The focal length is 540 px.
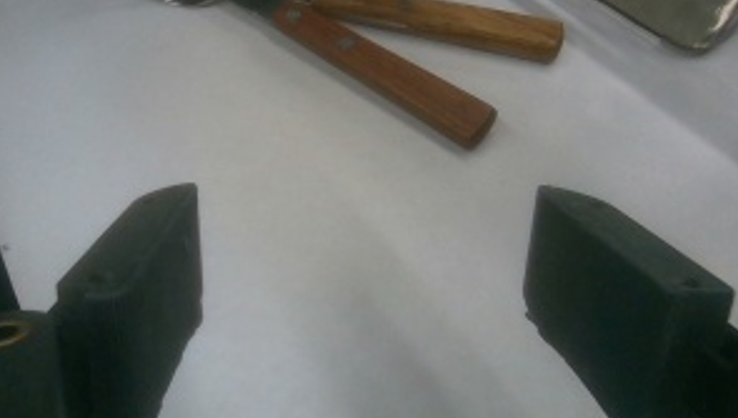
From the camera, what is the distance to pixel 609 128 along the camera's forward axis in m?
0.195

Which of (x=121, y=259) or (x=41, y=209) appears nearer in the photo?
(x=121, y=259)

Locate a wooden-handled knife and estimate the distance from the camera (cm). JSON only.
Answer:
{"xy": [336, 23], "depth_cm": 20.5}

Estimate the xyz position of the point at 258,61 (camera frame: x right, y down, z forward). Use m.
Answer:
(-0.045, -0.061, 0.217)

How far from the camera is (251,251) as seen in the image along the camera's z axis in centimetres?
17.6

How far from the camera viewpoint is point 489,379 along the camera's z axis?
6.14 inches

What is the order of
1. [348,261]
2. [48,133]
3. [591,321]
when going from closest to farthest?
[591,321], [348,261], [48,133]

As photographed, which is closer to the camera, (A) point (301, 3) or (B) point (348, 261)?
(B) point (348, 261)

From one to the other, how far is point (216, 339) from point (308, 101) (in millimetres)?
94

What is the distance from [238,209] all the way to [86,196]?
0.058 meters

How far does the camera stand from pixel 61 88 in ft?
0.698

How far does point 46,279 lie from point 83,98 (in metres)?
0.079

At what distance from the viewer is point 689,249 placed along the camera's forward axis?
0.173m

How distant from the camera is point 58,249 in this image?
17.7 centimetres

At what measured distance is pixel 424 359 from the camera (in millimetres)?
159

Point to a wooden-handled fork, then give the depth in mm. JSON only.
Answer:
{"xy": [399, 11], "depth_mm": 210}

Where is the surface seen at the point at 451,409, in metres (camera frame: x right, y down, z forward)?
(0.022, 0.054, 0.152)

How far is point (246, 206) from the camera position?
0.603 feet

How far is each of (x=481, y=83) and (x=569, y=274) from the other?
12.9 centimetres
